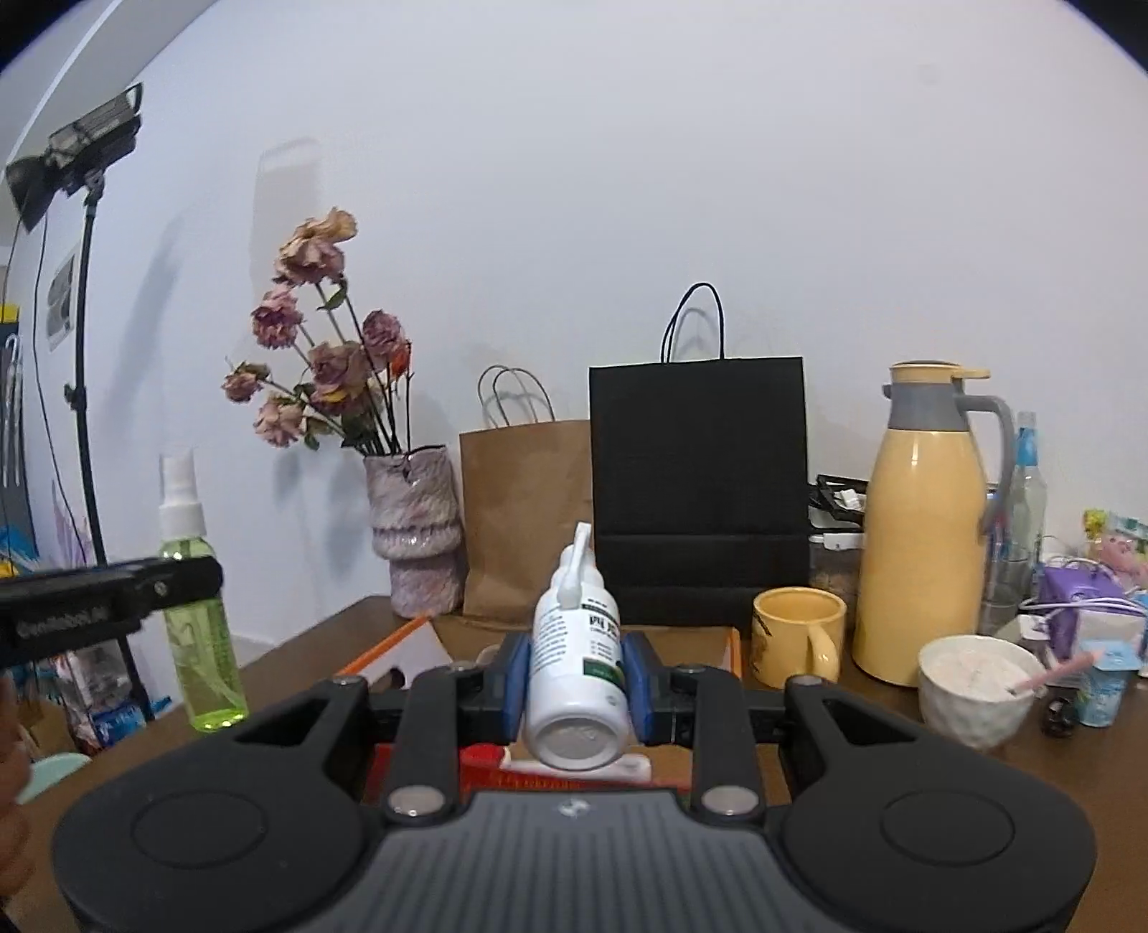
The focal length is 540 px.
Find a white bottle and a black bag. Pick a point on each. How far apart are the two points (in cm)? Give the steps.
White bottle: pixel (575, 727), depth ≈ 11.0 cm
Black bag: pixel (699, 448), depth ≈ 59.0 cm
Offset across the image ≈ 18.7 cm
Depth offset = 59.0 - 11.0 = 48.0 cm
Distance = sqrt(offset across the image^2 + depth offset^2) = sqrt(18.7^2 + 48.0^2) = 51.5 cm
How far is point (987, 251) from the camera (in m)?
0.511
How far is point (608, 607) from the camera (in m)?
0.151
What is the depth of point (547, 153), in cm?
66.1
